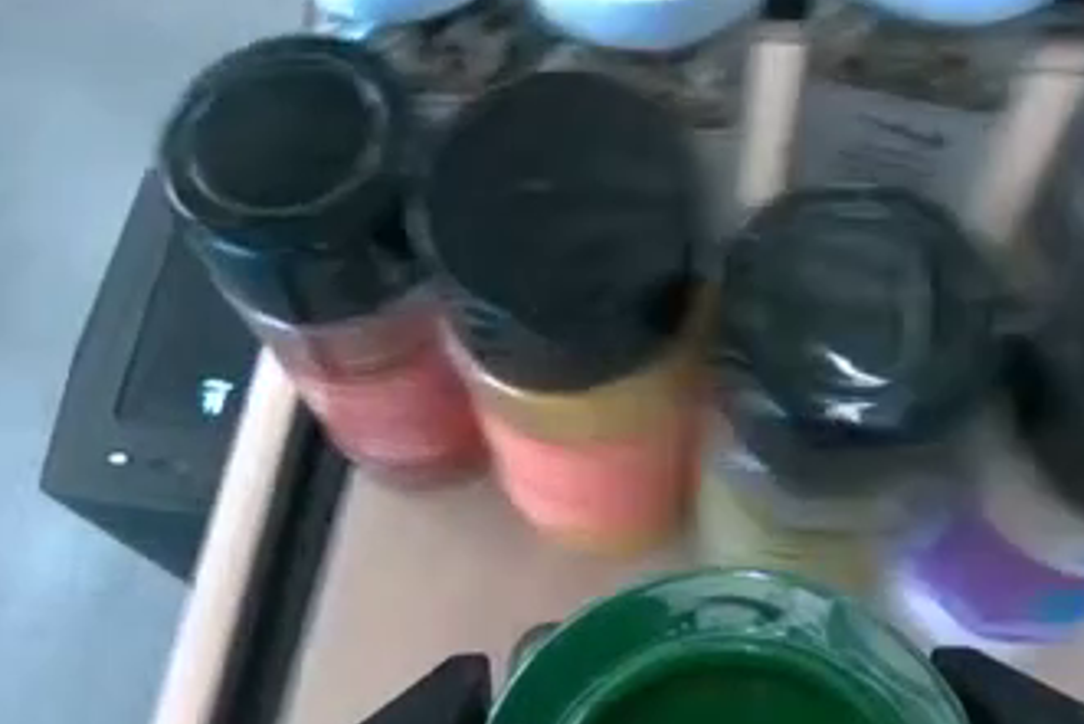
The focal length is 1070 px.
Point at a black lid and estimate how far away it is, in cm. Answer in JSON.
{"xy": [555, 211], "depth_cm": 15.7}
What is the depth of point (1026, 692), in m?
0.091
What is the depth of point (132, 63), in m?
1.405
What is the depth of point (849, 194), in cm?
16.3
